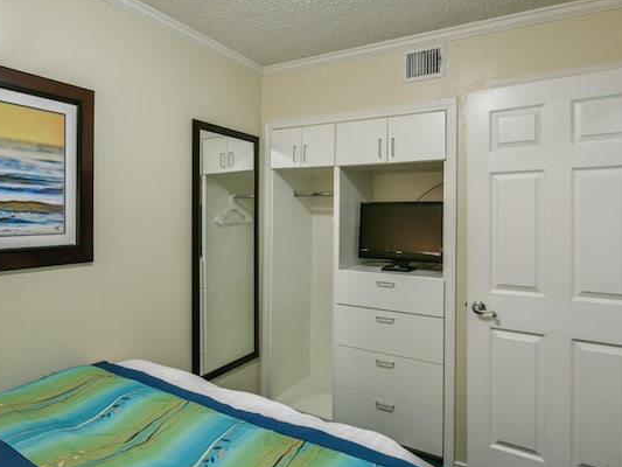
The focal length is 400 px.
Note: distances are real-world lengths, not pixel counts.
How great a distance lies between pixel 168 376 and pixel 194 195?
42.9 inches

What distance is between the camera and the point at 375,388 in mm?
2631

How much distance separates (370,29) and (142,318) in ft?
6.98

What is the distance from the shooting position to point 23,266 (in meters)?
1.64

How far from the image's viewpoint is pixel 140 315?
2176 millimetres

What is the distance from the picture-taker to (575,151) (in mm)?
1977

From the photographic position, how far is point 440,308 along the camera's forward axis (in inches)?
95.7

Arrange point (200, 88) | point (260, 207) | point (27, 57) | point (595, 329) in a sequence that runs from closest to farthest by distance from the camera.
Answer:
point (27, 57) → point (595, 329) → point (200, 88) → point (260, 207)

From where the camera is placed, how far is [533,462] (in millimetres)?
2143

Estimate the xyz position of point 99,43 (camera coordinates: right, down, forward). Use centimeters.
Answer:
(-104, -94, 192)

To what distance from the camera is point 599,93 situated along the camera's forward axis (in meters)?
1.92

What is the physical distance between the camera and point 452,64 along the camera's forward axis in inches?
94.4

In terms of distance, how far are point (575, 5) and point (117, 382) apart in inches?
112

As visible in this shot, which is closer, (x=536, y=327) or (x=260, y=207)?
(x=536, y=327)

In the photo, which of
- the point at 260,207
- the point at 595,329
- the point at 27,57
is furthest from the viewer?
the point at 260,207

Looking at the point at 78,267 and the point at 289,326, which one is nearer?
the point at 78,267

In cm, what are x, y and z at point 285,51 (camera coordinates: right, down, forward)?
(-18, -126, 272)

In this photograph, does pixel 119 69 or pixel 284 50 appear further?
pixel 284 50

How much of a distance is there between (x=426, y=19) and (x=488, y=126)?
28.2 inches

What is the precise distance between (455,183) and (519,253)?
53 cm

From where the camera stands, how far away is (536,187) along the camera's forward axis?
2.08 m

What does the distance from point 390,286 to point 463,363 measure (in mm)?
599

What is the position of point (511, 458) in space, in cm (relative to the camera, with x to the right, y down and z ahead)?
(106, 118, 220)
